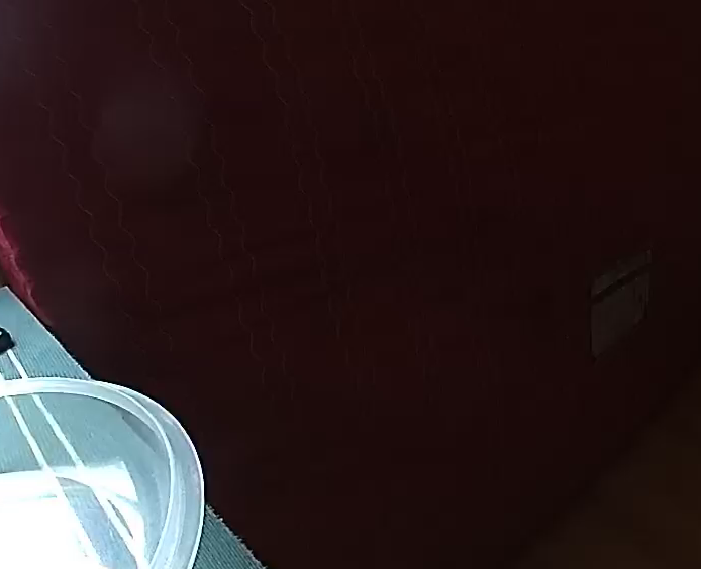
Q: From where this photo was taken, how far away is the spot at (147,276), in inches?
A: Maybe 20.4 in.
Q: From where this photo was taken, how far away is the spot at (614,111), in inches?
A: Maybe 38.1 in.
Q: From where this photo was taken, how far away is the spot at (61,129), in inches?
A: Maybe 18.1 in.
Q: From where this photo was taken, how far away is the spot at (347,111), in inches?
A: Maybe 24.6 in.
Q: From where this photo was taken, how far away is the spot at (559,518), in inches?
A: Maybe 41.0 in.
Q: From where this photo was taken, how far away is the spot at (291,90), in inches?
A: Maybe 23.0 in.
